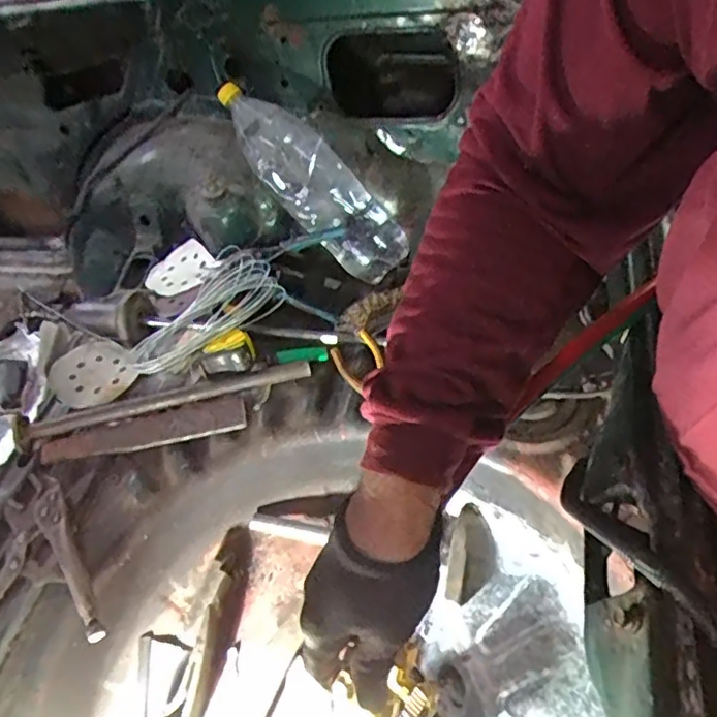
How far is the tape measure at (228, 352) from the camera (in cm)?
79.9
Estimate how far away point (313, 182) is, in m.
0.811
